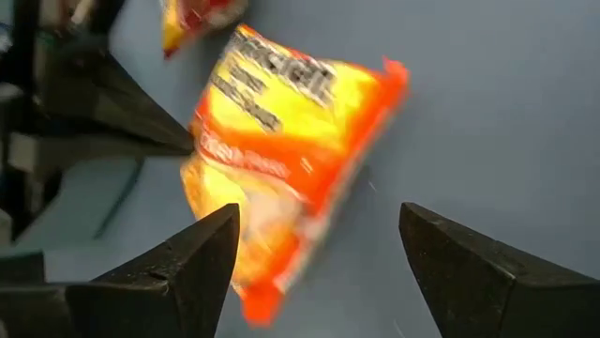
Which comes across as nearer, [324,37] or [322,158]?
[322,158]

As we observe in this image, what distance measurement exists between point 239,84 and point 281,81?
0.026 meters

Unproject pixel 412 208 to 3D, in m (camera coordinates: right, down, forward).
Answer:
(0.037, 0.014, 0.099)

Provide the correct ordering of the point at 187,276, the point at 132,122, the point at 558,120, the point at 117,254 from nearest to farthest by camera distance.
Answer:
the point at 187,276 < the point at 558,120 < the point at 132,122 < the point at 117,254

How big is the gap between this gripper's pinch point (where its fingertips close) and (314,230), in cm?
2.4

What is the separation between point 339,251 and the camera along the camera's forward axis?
0.150 meters

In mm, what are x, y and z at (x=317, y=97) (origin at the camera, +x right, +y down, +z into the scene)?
(8, -28, 124)

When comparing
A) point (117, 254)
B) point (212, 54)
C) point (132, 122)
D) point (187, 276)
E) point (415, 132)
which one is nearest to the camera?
point (187, 276)

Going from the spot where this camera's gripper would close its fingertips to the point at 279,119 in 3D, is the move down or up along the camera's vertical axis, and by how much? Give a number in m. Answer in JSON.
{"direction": "up", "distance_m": 0.039}

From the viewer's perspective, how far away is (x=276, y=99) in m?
0.136

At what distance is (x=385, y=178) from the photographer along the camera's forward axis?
143 millimetres

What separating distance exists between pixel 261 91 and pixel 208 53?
141 millimetres

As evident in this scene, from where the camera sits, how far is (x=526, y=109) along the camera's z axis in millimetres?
116

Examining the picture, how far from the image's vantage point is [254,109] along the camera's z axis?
0.142 metres

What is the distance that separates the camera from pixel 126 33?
37.7 centimetres

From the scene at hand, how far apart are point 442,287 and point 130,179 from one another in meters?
0.278

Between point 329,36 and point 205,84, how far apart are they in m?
0.116

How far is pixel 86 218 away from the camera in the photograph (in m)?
0.274

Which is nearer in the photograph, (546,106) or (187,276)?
(187,276)

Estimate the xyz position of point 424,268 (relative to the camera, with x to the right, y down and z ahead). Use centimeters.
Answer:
(3.8, 3.0, 9.0)

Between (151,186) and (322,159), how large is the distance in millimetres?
202

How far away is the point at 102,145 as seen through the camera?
0.545ft

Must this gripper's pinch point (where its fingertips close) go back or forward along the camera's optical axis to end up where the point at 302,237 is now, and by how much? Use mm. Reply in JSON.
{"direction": "forward", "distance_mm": 21}

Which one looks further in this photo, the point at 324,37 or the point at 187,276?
the point at 324,37

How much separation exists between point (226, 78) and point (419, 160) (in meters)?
0.102

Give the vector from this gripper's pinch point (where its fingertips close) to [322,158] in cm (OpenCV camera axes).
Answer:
(-0.1, -2.2, 1.3)

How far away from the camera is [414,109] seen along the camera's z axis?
14.2 cm
